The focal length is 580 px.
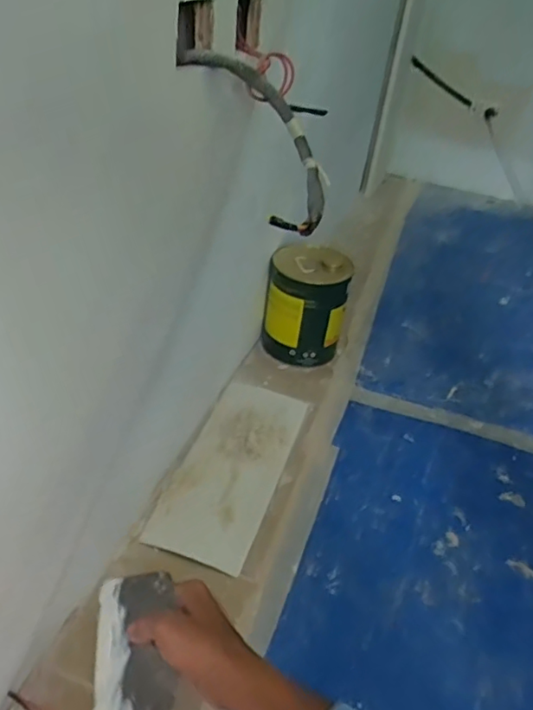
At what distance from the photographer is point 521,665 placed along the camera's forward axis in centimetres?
75.5

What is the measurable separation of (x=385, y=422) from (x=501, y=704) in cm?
51.4

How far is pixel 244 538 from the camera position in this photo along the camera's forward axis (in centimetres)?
85.7

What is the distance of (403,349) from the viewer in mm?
1333

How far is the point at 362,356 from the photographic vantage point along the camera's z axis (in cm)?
130.7

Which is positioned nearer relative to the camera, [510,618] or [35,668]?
[35,668]

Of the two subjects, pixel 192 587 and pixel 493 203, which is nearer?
pixel 192 587

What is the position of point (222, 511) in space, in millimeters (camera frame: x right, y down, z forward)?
(-67, 241, 893)

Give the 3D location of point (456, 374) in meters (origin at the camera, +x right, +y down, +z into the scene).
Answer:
(0.420, 0.042, 1.288)

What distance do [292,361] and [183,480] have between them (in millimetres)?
397

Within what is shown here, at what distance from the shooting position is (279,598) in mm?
790

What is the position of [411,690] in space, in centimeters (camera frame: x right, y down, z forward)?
(17.6, 40.9, 70.8)

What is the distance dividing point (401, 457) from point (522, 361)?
49.0 centimetres

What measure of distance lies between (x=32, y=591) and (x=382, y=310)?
3.642ft

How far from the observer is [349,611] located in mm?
787

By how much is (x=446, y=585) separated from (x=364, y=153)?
65.79 inches

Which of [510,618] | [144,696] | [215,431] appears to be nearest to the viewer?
[144,696]

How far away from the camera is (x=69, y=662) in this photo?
67.8 cm

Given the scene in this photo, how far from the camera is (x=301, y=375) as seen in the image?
1.201m

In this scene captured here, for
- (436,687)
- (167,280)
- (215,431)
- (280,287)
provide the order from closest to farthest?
(167,280) < (436,687) < (215,431) < (280,287)

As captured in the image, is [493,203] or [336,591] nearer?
[336,591]

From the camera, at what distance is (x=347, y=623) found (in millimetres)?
771

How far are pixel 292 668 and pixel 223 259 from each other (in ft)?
1.844
